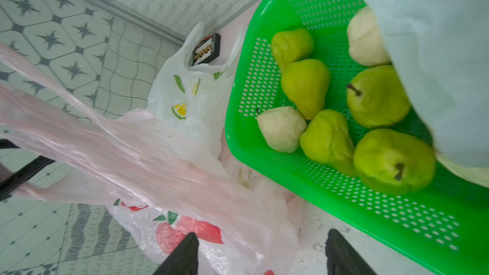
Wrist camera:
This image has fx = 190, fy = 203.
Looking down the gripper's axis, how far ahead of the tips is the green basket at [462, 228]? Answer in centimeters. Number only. 5.6
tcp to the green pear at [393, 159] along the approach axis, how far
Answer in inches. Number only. 3.1
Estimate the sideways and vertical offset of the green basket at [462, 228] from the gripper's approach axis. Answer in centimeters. right: 17.8, down: 5.9
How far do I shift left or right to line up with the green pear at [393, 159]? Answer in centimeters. right: 11.5
